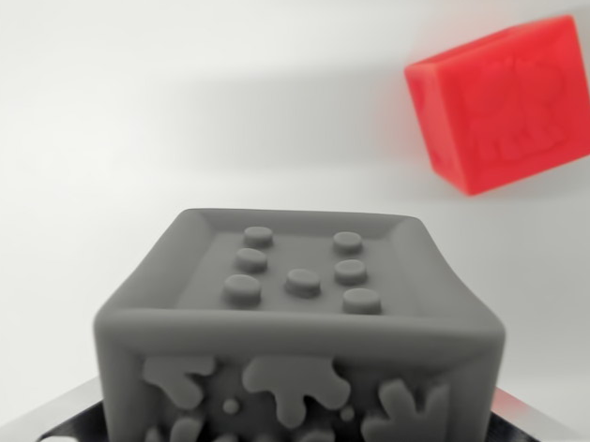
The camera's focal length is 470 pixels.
* **distance camera to the spot at [104, 189]:** 25.2 cm
* **camera range to the spot at [313, 349]:** 6.9 cm
* **the spot at [158, 286] compared to the spot at [454, 171], nearer:** The spot at [158, 286]
* **range the spot at [286, 326] to the spot at [158, 286]:** 2.3 cm
* **the spot at [227, 325] depth value:** 6.9 cm
* **depth of the spot at [286, 326]:** 6.9 cm
* **camera-to-spot at [320, 187] distance:** 25.0 cm
* **Distance (the spot at [454, 171], the spot at [320, 187]):** 7.1 cm
